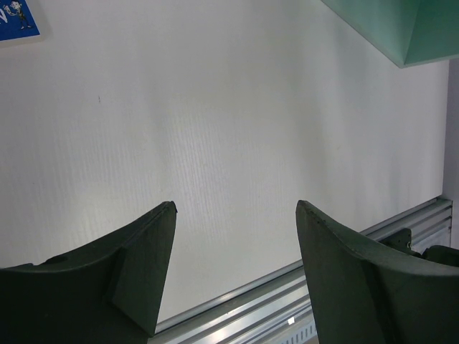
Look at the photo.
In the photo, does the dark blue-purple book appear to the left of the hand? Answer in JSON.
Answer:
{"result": true}
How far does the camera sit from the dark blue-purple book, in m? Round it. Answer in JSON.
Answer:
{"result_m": 0.23}
